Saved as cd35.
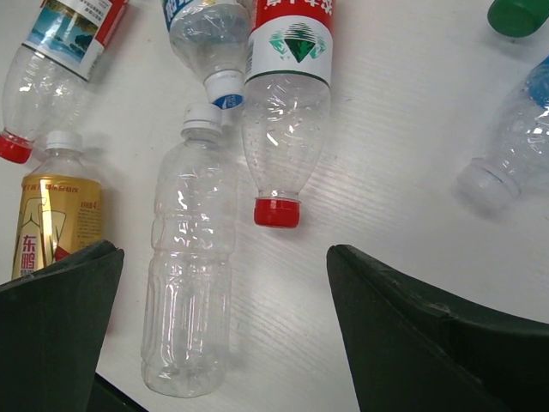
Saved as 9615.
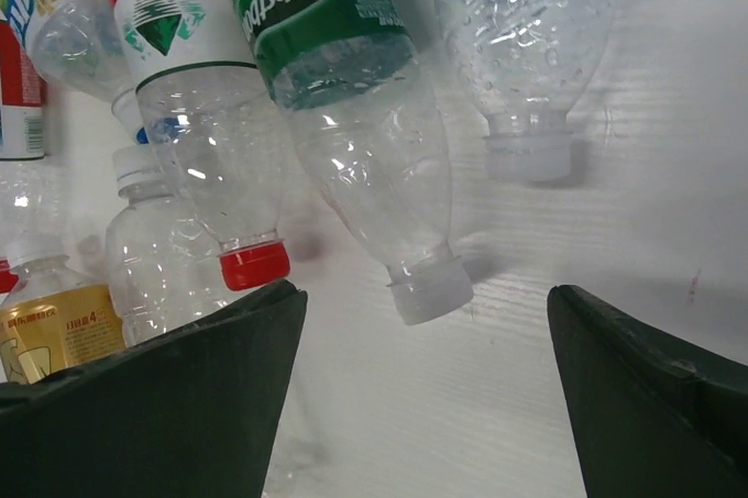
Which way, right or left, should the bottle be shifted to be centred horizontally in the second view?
Left
